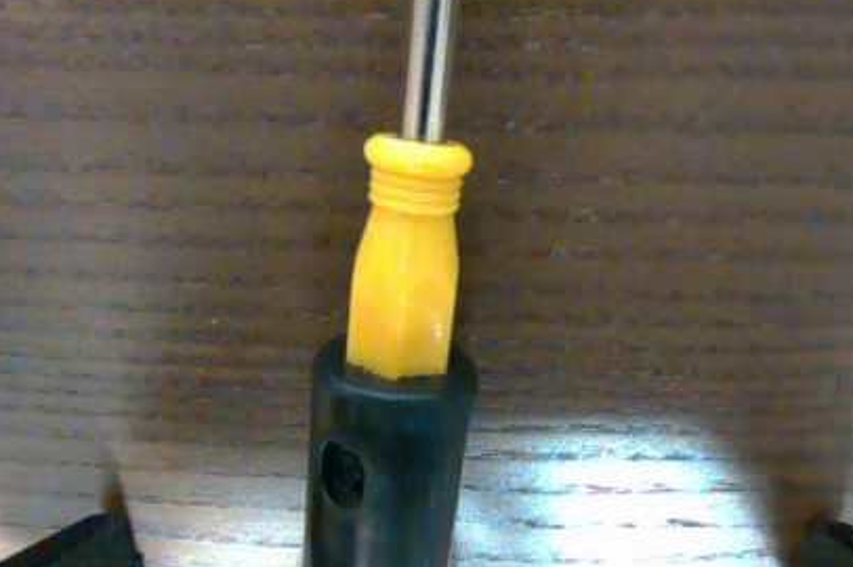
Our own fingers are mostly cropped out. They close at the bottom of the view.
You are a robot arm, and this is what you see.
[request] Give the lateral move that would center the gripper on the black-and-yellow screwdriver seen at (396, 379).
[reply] From here, 6 millimeters to the left.
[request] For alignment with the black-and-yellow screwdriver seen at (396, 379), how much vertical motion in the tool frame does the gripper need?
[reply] It's 36 millimeters up.
